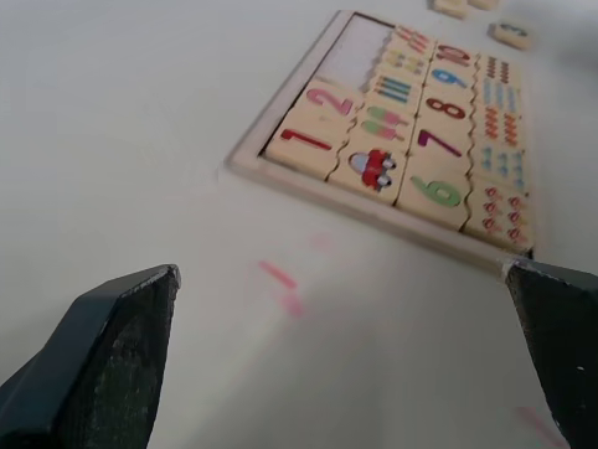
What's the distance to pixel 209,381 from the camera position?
About 4.9 in
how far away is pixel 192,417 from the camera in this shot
About 4.6 in
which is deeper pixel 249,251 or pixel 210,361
Pixel 249,251
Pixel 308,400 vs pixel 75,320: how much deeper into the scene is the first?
About 2.3 in
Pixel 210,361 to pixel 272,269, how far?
About 1.5 in
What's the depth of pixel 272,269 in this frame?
About 6.1 in
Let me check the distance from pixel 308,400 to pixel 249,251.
About 2.0 in
